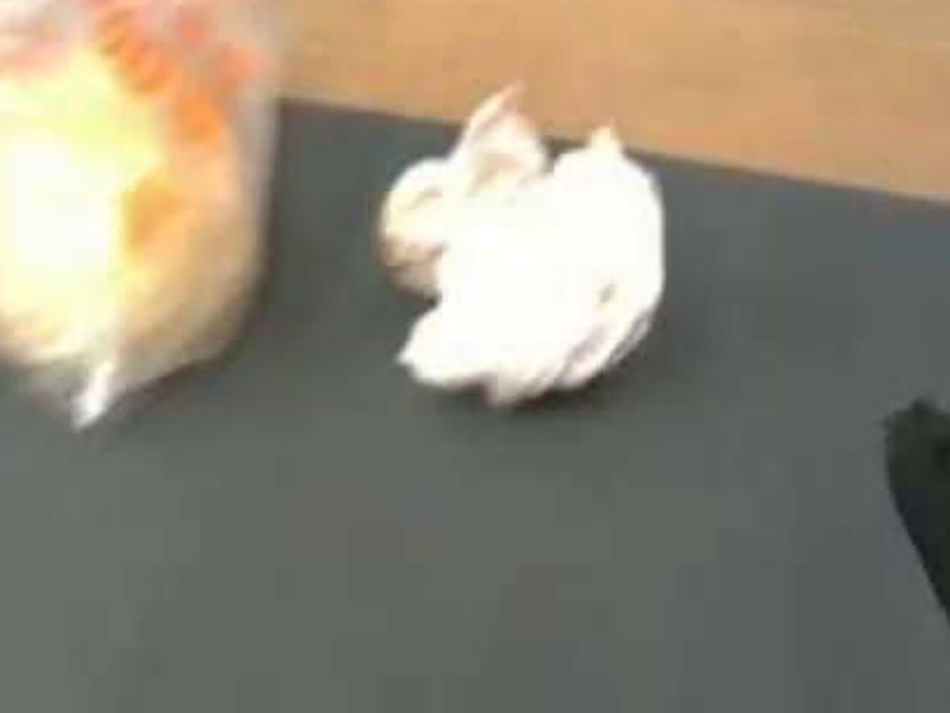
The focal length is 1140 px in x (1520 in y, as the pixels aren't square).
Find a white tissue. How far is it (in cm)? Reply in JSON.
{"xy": [536, 250], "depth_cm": 26.6}
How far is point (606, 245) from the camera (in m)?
0.264
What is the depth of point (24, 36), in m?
0.261
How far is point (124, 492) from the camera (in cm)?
26.3
